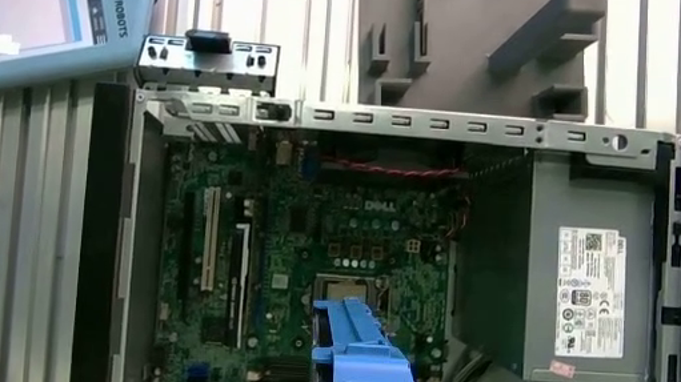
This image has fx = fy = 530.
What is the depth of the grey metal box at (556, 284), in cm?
32.1
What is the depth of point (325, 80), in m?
0.471
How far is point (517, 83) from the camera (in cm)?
47.5
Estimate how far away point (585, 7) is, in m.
0.338
